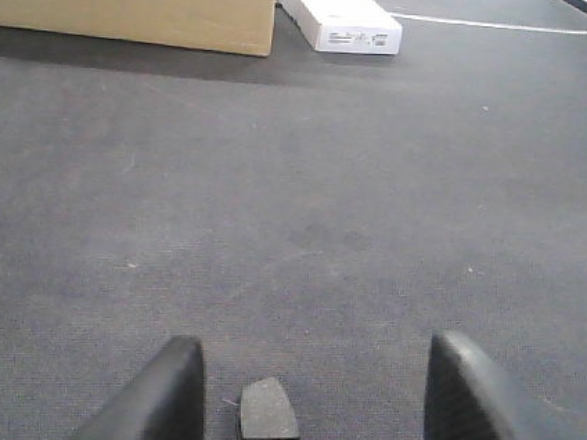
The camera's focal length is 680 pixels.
Input: closer to camera: the spot at pixel (166, 79) or the spot at pixel (130, 271)?
Output: spot at pixel (130, 271)
Input: I need to know: is the spot at pixel (446, 47) over 21in from the camera?
Output: yes
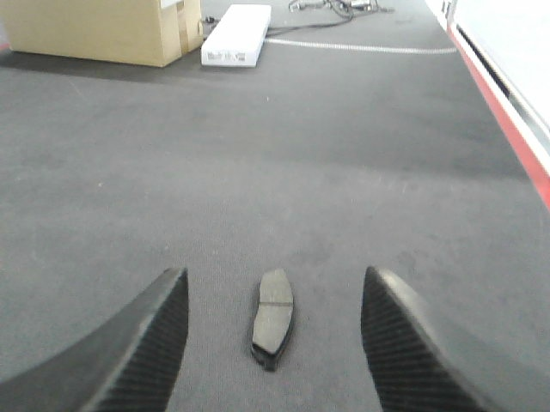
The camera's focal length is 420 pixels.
Input: closer to camera: the spot at pixel (204, 64) or the spot at pixel (180, 235)?
Output: spot at pixel (180, 235)
Input: I need to know: is the spot at pixel (93, 324) over 20in from the camera?
Output: no
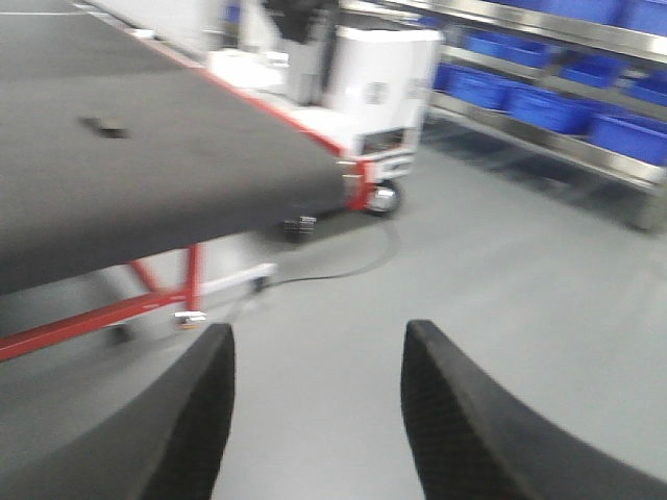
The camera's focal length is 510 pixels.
Input: closer to camera: the spot at pixel (252, 263) or the spot at pixel (604, 231)?
Output: spot at pixel (252, 263)
Input: I need to know: is the spot at pixel (114, 405) over 100in from the camera?
Output: no
